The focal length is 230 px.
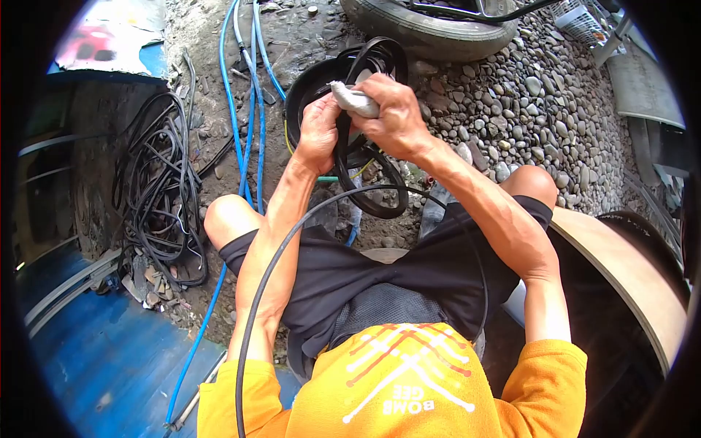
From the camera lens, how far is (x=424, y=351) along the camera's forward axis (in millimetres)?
230

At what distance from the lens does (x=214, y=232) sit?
11.92 inches

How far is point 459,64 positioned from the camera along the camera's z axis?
533 millimetres

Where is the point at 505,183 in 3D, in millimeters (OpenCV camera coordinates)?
(257, -76, 319)

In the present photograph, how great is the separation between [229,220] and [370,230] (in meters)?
0.50

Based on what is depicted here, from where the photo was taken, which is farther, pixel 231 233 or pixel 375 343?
pixel 231 233

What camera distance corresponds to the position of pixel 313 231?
42.4 centimetres

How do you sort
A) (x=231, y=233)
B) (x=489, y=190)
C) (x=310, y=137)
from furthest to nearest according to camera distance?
(x=231, y=233)
(x=310, y=137)
(x=489, y=190)

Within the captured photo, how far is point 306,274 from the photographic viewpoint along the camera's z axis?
375mm

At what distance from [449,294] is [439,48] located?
64.7 cm

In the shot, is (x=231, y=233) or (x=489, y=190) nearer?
(x=489, y=190)

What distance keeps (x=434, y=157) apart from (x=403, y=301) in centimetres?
23.6

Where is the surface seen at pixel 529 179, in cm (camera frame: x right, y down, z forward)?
(27.1, -7.5, 26.8)

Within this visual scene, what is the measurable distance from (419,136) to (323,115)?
0.417 feet

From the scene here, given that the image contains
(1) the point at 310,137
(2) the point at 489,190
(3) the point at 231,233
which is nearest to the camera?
(2) the point at 489,190

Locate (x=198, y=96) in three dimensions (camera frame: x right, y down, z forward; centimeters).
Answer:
(-66.8, -55.5, 64.7)

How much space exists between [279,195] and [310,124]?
10.1cm

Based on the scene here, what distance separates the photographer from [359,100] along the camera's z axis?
0.776 ft

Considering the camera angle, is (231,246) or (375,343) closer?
(375,343)

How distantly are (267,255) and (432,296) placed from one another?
0.28 metres

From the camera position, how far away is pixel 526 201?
0.886ft

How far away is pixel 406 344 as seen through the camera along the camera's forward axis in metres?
0.24

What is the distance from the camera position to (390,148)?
9.92 inches
